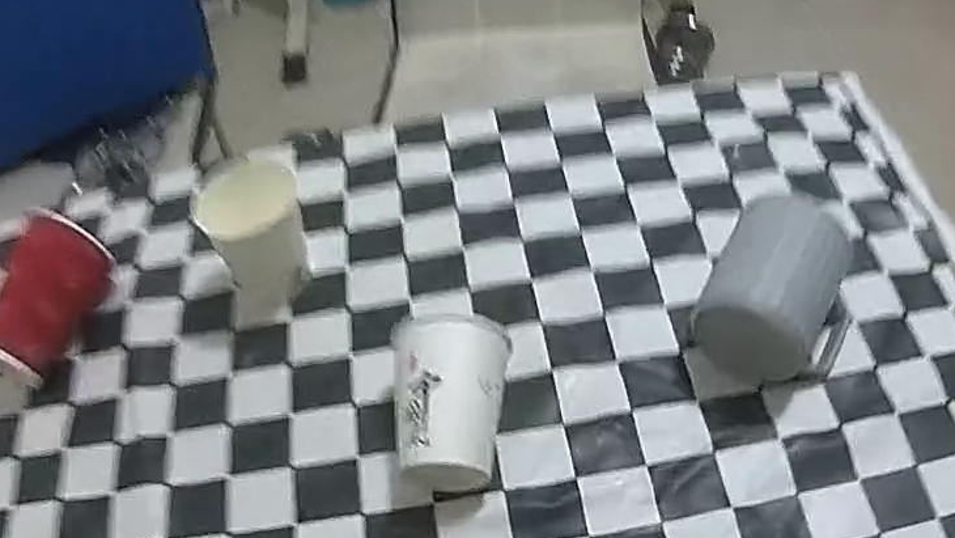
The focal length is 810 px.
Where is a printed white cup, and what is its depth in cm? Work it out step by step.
Pixel: (449, 407)
Edges: (451, 310), (451, 495)
Apparent span = 495 - 310 = 185 px
Physical span ≈ 10.8 cm
Distance from the camera = focal length * physical span / apparent span = 810 * 10.8 / 185 = 47.3 cm
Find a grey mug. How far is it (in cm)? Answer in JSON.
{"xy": [772, 287], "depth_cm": 48.4}
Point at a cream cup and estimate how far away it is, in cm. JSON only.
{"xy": [254, 237], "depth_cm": 49.7}
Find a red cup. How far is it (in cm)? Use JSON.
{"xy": [42, 293], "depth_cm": 48.5}
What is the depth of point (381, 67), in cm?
186.1
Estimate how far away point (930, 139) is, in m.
1.810
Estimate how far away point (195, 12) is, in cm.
110.1
